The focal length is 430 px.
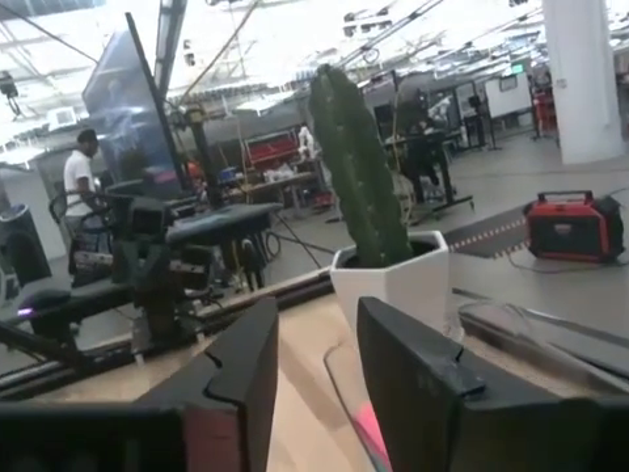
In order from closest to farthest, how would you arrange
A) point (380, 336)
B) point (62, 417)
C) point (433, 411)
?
point (62, 417) → point (433, 411) → point (380, 336)

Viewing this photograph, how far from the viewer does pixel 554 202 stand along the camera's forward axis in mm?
2904

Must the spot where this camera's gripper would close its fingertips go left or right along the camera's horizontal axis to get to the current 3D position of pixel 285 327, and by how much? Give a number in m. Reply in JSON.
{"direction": "left", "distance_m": 0.050}

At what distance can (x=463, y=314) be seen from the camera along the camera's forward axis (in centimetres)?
54.8

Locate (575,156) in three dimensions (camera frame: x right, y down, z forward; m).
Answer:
(2.770, -0.846, 4.756)

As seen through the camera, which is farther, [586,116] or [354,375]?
[586,116]

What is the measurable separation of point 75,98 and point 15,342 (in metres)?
3.582

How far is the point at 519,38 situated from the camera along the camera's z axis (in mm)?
5199

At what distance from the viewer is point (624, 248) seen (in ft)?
9.148

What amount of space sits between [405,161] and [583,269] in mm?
2328

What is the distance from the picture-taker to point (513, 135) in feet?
17.421

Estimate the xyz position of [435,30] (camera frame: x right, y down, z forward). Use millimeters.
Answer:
(1351, -2308, 4902)

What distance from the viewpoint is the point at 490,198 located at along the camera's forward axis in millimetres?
4656

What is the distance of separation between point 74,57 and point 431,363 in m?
4.264

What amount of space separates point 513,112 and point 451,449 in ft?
19.452

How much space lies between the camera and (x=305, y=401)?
46.8cm

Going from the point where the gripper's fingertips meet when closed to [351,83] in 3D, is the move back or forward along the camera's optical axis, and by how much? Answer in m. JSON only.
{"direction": "forward", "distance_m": 0.343}

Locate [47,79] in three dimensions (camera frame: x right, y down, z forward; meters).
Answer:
(-2.273, -1.337, 3.427)

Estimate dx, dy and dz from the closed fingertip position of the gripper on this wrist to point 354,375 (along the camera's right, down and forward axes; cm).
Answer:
(4.4, 14.3, 39.1)

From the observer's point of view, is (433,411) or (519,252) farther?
(519,252)

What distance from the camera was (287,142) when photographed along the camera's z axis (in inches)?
180.48

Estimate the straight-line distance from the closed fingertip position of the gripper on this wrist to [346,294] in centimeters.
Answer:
38.0

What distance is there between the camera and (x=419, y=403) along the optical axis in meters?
0.072

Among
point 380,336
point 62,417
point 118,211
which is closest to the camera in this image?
point 62,417

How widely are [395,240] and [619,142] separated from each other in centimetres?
519.5

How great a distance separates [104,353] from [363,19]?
15.792 ft

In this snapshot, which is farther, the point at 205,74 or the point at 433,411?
the point at 205,74
